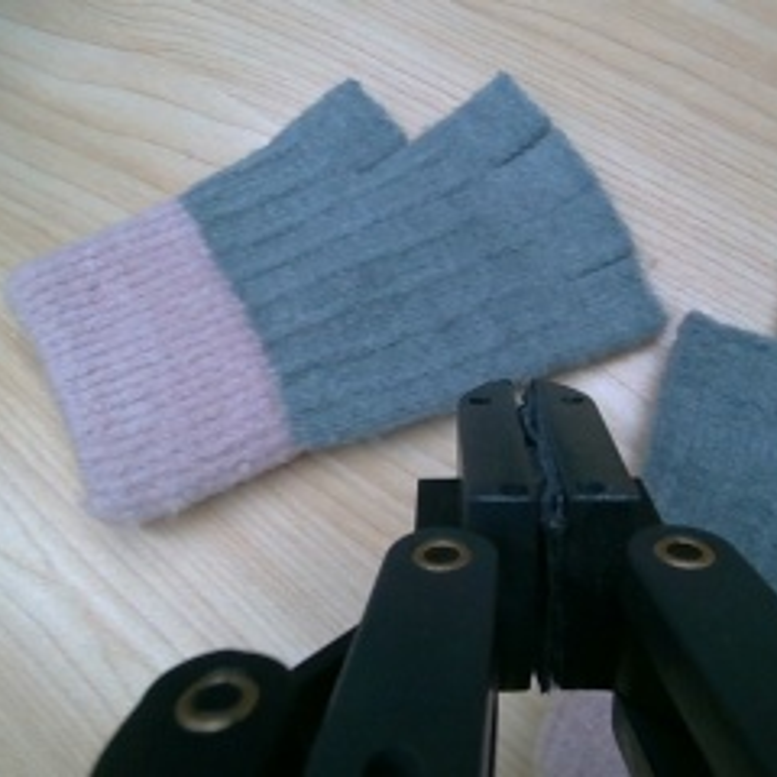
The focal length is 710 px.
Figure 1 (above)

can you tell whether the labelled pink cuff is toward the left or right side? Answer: left
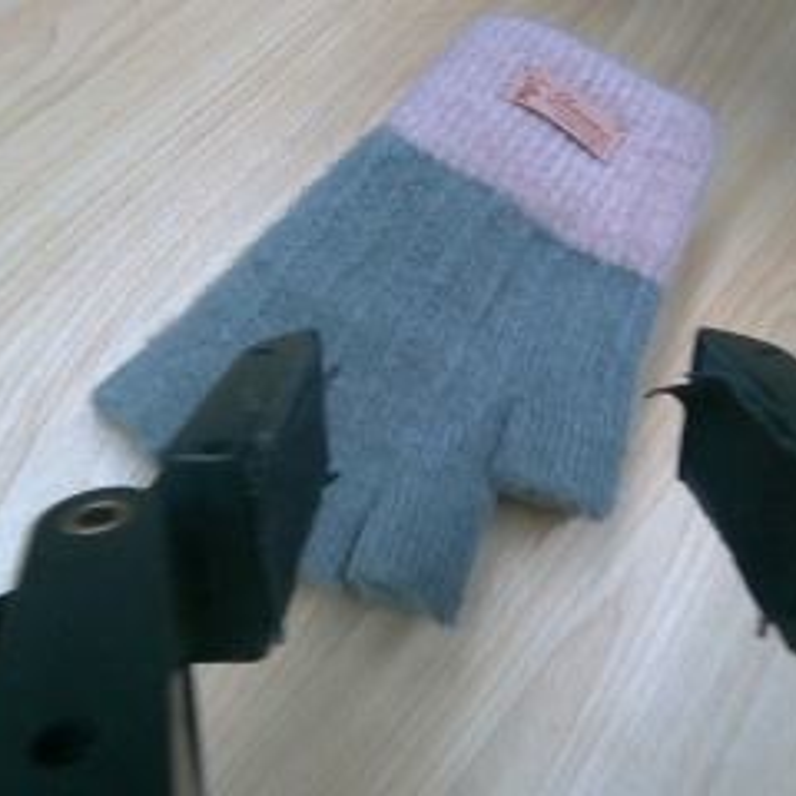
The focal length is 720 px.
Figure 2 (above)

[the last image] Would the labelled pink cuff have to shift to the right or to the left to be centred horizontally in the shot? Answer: left
